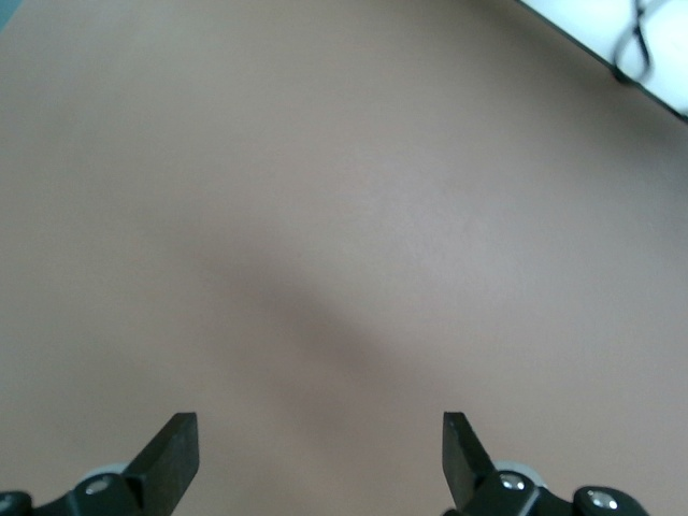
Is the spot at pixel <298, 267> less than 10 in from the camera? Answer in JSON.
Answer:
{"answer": false}
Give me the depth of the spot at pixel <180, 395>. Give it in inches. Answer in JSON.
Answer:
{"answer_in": 18.9}
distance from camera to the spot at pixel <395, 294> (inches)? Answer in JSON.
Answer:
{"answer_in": 18.0}
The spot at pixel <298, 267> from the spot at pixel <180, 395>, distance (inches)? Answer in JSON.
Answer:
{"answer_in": 8.0}
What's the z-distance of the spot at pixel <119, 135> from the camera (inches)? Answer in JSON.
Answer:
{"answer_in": 19.2}
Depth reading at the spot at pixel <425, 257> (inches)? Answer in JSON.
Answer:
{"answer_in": 17.8}
